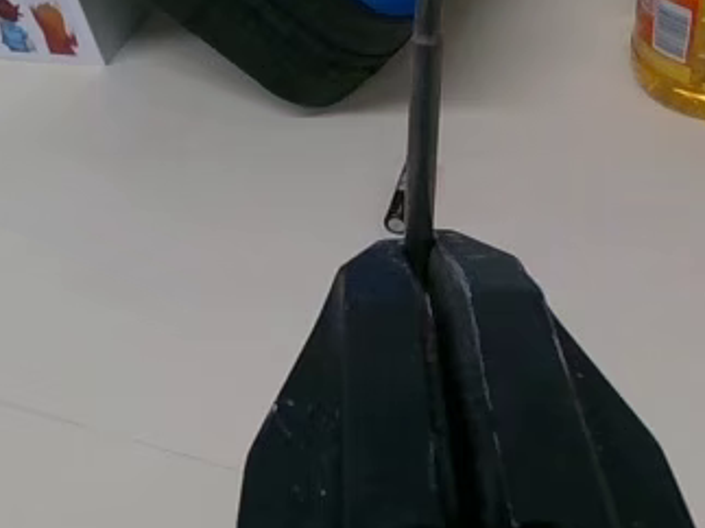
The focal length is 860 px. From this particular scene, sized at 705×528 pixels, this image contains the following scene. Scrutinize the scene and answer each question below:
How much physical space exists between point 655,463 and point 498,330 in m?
0.015

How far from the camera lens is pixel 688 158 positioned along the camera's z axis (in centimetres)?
43.1

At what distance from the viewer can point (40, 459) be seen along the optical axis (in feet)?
1.206

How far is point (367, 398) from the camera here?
0.221 feet

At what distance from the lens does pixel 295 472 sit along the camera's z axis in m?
0.064

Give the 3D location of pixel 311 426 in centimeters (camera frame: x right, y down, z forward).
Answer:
(-0.3, 1.3, 6.8)

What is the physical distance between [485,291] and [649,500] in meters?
0.022

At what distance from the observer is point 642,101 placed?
1.518ft

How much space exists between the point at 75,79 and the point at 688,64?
1.235 feet

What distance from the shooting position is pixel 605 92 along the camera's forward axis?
0.472 metres

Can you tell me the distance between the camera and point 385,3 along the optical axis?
16.16 inches

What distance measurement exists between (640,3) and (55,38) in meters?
0.368

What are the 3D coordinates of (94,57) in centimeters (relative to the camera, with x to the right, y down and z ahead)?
(-17.2, -13.8, 56.3)

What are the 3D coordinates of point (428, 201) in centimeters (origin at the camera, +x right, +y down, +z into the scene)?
(0.8, -0.7, 9.4)

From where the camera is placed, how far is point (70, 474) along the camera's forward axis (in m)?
0.360

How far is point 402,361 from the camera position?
0.071 metres
